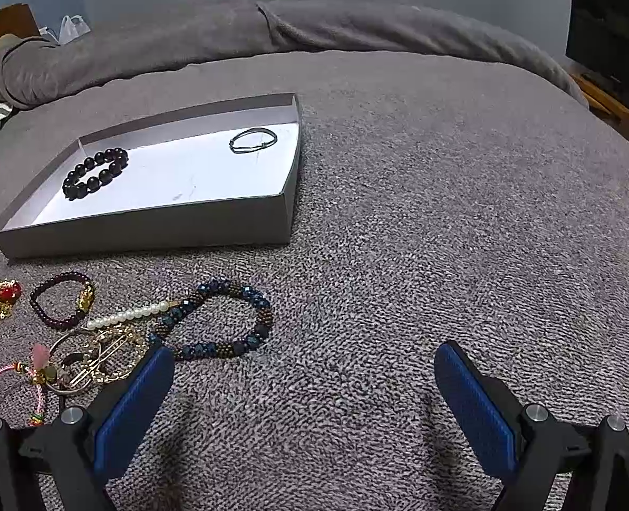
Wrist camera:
The 3D distance between point <478, 237> and the rumpled duvet at pixel <252, 32> comes to 68.0 centimeters.
The extra depth of the rumpled duvet at pixel <252, 32> over point <339, 236> is 39.5 centimeters.
Ranking point <144, 73> and point <472, 493> by depth, the farther comes out as point <144, 73>.
The depth at point <486, 90> is 42.0 centimeters.
When point <123, 13> and point <150, 281> are compared by distance to the camera, the closer is point <150, 281>.
The real-world distance between point <339, 236> and point <150, 281> is approximately 12.4 centimeters.
The distance of point <486, 90> from point <472, 493> is about 53.0 centimeters.
